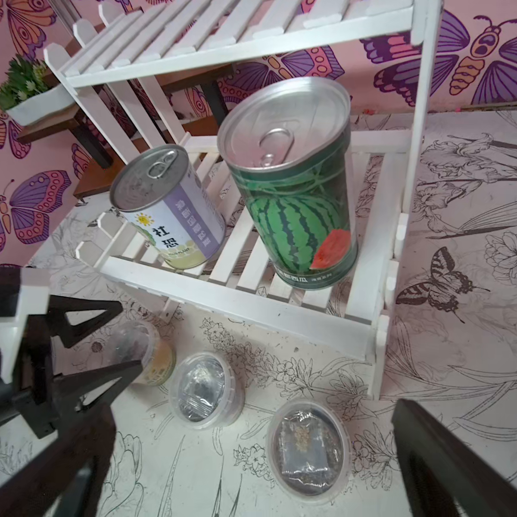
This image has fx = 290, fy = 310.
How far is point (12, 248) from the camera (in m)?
0.665
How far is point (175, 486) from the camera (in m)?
0.310
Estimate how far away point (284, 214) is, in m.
0.167
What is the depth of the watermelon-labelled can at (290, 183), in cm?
16.2
